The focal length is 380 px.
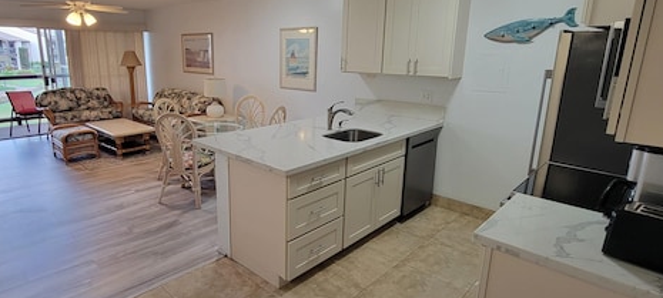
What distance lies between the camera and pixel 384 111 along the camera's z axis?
13.1ft

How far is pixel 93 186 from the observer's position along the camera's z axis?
156 inches

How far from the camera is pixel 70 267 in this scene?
251cm

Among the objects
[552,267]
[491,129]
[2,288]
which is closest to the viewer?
[552,267]

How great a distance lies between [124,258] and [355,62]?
8.75 feet

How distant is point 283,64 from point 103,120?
342cm

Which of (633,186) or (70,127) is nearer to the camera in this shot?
(633,186)

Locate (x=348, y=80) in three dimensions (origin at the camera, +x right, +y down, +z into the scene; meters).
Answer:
(0.17, -0.76, 4.19)

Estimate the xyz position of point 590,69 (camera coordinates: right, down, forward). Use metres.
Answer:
(1.33, -0.42, 2.14)

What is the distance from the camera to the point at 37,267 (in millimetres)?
2470

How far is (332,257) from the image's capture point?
2865 millimetres

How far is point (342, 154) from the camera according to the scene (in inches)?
100

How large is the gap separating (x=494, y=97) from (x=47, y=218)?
4103 millimetres

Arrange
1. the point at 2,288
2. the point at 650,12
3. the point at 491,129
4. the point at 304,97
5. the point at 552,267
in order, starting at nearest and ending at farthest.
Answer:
the point at 650,12 < the point at 552,267 < the point at 2,288 < the point at 491,129 < the point at 304,97

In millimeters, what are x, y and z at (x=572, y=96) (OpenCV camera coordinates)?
(1273, -289, 2207)

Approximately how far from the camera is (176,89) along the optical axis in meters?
6.60

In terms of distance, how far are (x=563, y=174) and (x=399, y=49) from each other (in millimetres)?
1717

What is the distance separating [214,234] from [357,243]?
1.18 m

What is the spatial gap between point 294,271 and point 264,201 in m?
0.48

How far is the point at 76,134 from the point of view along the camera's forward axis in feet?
15.6

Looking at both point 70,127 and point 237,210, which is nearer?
point 237,210

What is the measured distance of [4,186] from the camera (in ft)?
12.5
